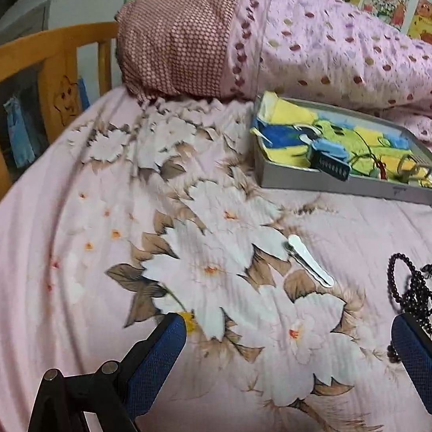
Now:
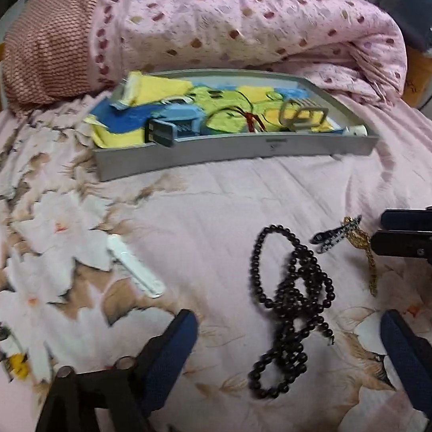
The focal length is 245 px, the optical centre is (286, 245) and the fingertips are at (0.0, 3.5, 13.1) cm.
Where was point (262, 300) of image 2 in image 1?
[397, 301]
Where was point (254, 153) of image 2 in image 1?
[381, 194]
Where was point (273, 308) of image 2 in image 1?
[403, 308]
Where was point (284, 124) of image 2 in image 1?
[400, 173]
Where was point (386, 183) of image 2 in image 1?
out of view
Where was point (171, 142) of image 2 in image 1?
[345, 178]
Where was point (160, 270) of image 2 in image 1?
[331, 269]
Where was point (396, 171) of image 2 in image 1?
out of view
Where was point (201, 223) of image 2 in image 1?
[356, 242]
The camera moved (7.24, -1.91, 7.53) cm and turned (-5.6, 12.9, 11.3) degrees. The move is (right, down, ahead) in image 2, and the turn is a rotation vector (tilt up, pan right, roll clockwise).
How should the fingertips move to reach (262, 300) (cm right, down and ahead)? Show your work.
Same point in image 1: (397, 301)
Lens distortion: too large to triangulate
Depth ≈ 14.2 cm
Right of the camera = (x - centre x) × depth / focal length = (262 - 286) × 14.2 / 245 = -1.4 cm
Down from the camera = (y - centre y) × depth / focal length = (300 - 245) × 14.2 / 245 = 3.2 cm
Offset = (right, down, depth) - fingertips = (-1.4, 3.2, 14.2) - (0.0, 3.5, 13.1) = (-1.4, -0.3, 1.1) cm
Between the fingers? maybe
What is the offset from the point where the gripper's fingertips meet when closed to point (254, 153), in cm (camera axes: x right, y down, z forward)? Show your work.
Same point in image 1: (381, 194)
Lens distortion: too large to triangulate
Depth ≈ 23.7 cm
Right of the camera ≈ -3.3 cm
Down from the camera ≈ -9.4 cm
Offset = (right, down, depth) - fingertips = (-3.3, -9.4, 23.7) - (0.0, 3.5, 13.1) = (-3.3, -12.9, 10.6) cm
Between the fingers? no
